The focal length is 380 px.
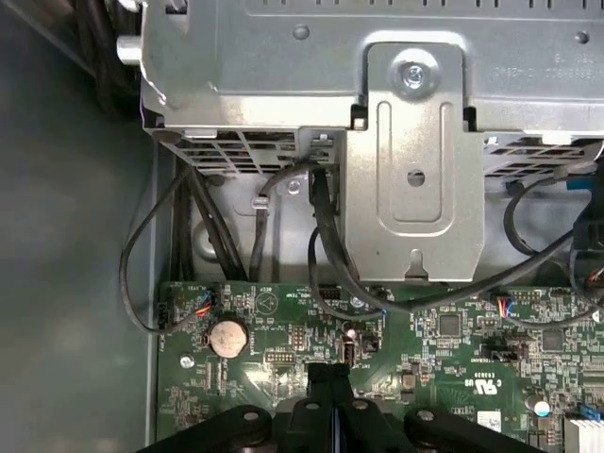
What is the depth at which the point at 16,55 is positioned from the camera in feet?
0.346

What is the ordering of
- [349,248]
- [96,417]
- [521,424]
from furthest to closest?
[521,424]
[96,417]
[349,248]

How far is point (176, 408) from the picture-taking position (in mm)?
207

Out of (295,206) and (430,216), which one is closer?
(430,216)

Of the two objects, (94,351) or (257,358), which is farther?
(257,358)

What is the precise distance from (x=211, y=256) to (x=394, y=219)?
0.130 m

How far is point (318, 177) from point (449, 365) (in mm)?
135

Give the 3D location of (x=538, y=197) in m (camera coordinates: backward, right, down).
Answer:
(-0.226, 0.145, -0.020)

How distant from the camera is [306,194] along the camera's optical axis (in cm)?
22.5

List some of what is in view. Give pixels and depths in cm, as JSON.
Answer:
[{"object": "metal drive cage", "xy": [415, 142], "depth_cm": 13.0}, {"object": "coin battery", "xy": [227, 336], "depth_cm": 20.2}]

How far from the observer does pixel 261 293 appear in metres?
0.209

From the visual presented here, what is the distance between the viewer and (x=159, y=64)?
0.130 metres

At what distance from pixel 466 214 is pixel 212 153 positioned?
0.368ft

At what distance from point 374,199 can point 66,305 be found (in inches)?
4.43

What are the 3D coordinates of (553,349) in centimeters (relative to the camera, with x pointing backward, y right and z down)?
(-20.7, 14.2, 6.6)

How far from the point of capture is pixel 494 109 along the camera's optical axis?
133mm

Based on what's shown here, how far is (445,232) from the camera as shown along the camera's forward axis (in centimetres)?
12.9

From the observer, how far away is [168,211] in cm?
21.8
